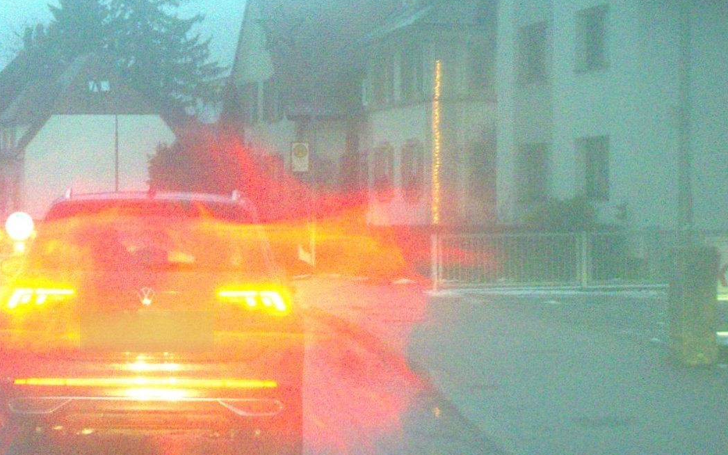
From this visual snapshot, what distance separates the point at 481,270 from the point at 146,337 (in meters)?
36.1

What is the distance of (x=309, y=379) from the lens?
12900 mm

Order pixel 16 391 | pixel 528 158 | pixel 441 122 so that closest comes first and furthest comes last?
pixel 16 391 → pixel 528 158 → pixel 441 122

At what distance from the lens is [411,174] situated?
231 ft

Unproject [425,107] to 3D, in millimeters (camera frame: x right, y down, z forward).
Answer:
(1769, -3427, 68915)

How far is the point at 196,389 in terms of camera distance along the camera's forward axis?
1274 cm

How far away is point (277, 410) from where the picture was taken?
42.0 feet

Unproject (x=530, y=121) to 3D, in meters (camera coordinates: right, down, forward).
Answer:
(4.03, -2.55, 58.17)

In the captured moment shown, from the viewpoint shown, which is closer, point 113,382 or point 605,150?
point 113,382

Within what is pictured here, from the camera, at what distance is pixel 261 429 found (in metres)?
12.8

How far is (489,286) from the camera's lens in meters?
43.5

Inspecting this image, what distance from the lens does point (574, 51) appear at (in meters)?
54.5

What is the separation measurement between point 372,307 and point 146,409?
1363 millimetres

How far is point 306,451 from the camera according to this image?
12.8 meters

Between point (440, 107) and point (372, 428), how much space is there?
54.5 meters

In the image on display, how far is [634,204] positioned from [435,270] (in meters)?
4.91

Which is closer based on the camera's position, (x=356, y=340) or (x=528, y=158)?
(x=356, y=340)

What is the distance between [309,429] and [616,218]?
3696cm

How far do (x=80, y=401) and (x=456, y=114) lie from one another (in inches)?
2107

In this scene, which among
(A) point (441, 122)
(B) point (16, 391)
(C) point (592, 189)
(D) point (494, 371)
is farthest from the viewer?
(A) point (441, 122)

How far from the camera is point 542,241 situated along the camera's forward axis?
49.3m

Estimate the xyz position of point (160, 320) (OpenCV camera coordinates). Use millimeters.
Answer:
(-1099, 499, 12821)

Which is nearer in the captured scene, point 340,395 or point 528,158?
point 340,395
